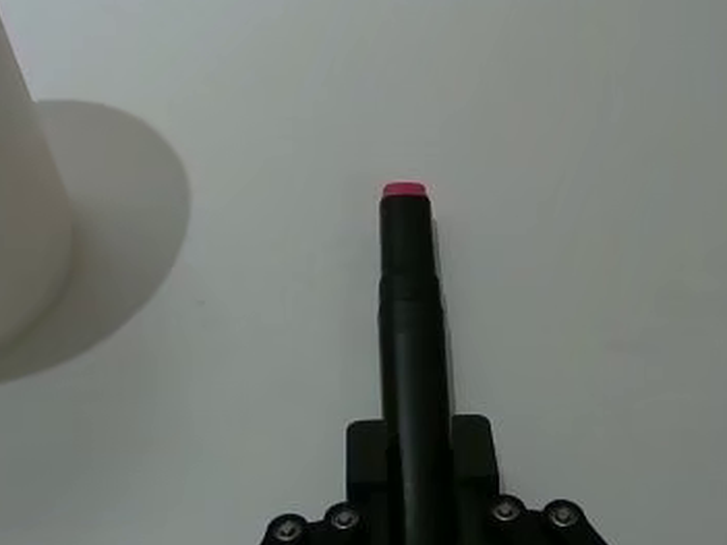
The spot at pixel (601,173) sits 24.7 centimeters from the camera.
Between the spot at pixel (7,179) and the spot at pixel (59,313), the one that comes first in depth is the spot at pixel (7,179).
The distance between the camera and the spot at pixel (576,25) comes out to 27.7 centimeters.
